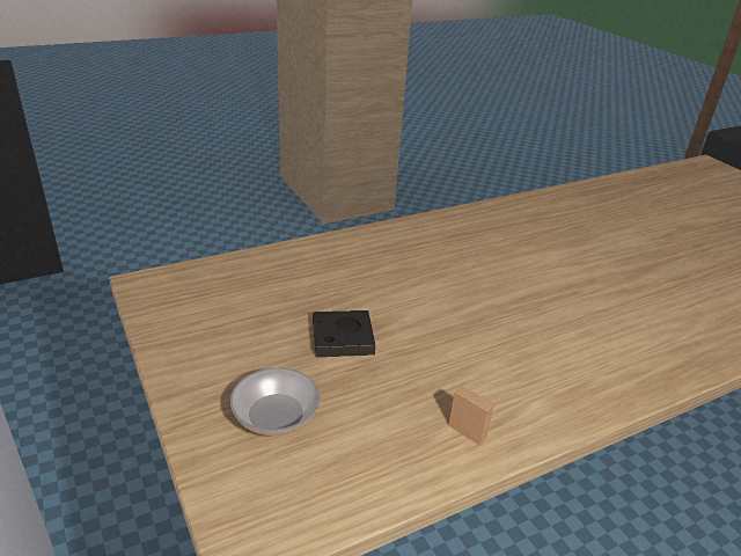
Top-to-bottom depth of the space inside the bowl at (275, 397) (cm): 2.8
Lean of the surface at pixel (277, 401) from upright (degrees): 90
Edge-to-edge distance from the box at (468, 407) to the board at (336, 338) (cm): 16.5
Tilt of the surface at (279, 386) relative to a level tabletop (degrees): 46
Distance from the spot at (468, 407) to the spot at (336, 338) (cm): 23.9
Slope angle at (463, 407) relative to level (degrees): 90
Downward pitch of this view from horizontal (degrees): 34
